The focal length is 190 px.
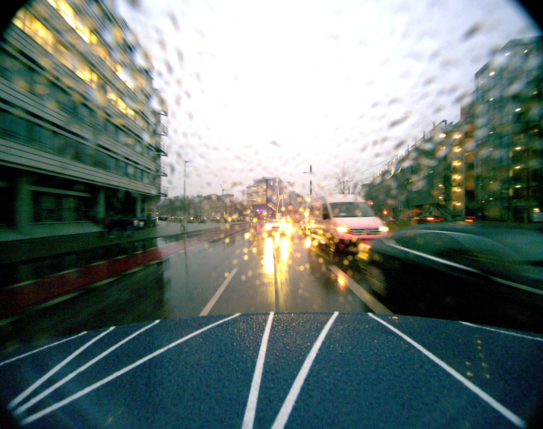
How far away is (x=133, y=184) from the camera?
21344mm

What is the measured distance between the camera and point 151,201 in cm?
2934

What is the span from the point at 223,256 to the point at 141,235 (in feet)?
43.5

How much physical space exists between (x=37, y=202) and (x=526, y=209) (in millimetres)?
58307

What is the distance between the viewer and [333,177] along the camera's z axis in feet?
58.0

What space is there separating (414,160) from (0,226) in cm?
8068

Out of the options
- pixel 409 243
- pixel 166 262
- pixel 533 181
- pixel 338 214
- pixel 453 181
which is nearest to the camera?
pixel 409 243

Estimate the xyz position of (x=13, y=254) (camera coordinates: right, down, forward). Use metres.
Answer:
(-11.54, 1.70, 8.51)

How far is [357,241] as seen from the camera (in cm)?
676

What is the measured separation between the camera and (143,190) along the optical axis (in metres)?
23.2

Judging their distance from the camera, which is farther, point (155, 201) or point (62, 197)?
point (155, 201)

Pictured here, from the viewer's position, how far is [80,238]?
1388cm

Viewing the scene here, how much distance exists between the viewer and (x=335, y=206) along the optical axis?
330 inches

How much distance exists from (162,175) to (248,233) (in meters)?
21.1

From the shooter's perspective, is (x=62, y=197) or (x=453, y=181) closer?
(x=62, y=197)

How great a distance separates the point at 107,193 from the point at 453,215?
6525cm

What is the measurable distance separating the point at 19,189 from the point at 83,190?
17.4ft

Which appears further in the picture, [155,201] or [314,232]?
[155,201]

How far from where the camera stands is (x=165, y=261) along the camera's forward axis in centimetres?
754

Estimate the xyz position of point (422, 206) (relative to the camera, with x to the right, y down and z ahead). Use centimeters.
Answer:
(4617, -311, 5864)

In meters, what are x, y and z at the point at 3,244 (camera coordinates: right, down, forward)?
(-14.63, 1.52, 10.36)

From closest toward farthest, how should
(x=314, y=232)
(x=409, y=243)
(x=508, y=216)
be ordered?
1. (x=409, y=243)
2. (x=314, y=232)
3. (x=508, y=216)

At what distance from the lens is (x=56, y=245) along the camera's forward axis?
35.2ft
